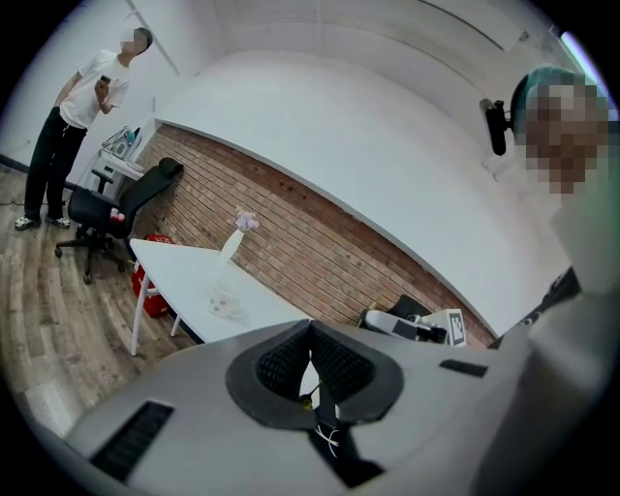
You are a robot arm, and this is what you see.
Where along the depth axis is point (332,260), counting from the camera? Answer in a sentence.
Seen from the camera, point (332,260) lies at a depth of 0.926 m.
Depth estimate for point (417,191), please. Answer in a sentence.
From the viewpoint of this photo, point (417,191) is 0.797 m away.
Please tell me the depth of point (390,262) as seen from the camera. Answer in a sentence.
The distance between the lens and point (390,262) is 0.918 m.
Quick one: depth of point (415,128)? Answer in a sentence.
The camera sees point (415,128) at a depth of 0.842 m.
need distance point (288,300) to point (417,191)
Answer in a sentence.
The estimated distance from point (417,191) to point (288,300) is 1.109 m.
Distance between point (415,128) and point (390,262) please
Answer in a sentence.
As the crow flies, point (415,128) to point (390,262) is 1.132 m.
